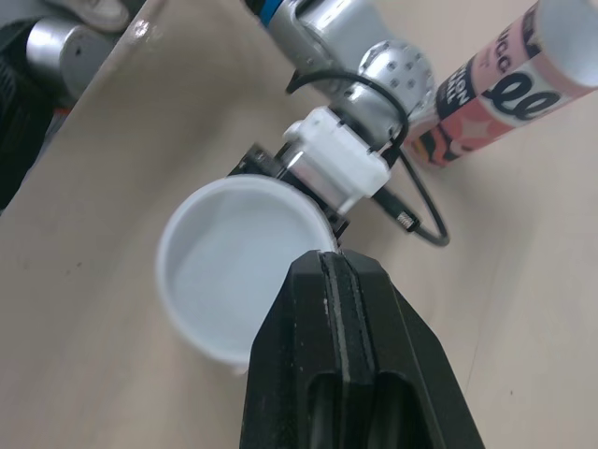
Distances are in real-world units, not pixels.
The vector from point (215,67) to point (10,418) has a length of 27 cm.
When point (215,67) and point (41,184) are compared by distance to the camera, the closer is point (41,184).
Weighing point (425,335) against point (10,418) for camera distance, the nearer is point (425,335).
The distance of point (41,184) from point (325,152) is about 20 cm.
Out of point (244,236) and point (217,133), the one further from the camera is point (217,133).
The camera's distance to point (325,152) comes out to 16 cm.
The real-world distance between point (217,133) and point (244,236) is approximately 18 cm.
